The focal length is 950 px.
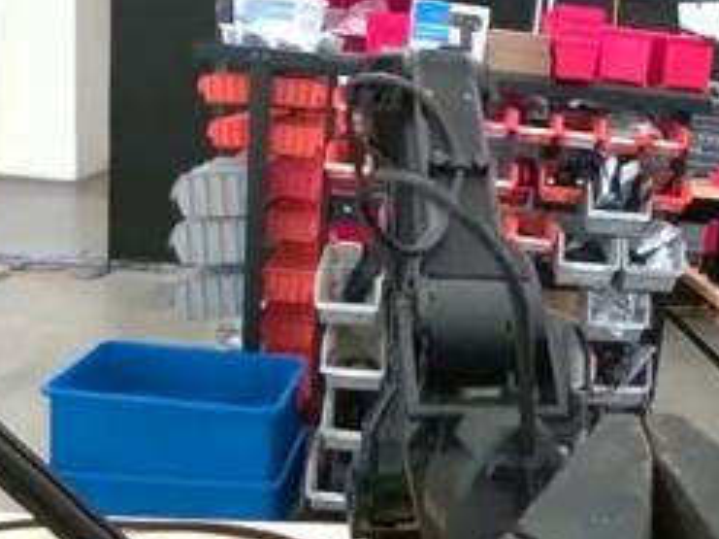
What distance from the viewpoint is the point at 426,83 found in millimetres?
567

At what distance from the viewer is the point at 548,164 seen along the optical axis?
86.61 inches

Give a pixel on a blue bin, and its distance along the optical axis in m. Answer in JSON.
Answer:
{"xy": [179, 429], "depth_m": 2.241}

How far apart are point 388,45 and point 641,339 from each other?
0.990 m

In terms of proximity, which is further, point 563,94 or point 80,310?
point 80,310

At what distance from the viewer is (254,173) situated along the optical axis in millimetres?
2585

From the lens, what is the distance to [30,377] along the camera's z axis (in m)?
3.403

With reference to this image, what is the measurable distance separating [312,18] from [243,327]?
0.860 meters

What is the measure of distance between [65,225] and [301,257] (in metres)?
2.881

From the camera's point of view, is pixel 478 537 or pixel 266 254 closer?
pixel 478 537

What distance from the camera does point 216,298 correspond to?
2.755m

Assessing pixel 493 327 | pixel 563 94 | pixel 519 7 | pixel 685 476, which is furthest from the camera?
pixel 519 7

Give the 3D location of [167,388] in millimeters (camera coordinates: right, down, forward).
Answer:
(-471, 305, 2515)

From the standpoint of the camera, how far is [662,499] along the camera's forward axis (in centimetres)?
8.2

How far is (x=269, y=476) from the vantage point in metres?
2.245

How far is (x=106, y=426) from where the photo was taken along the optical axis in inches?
89.02

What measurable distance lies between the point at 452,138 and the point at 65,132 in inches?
209.74

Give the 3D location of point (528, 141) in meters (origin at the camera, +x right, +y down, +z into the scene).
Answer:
(0.397, -0.300, 2.172)
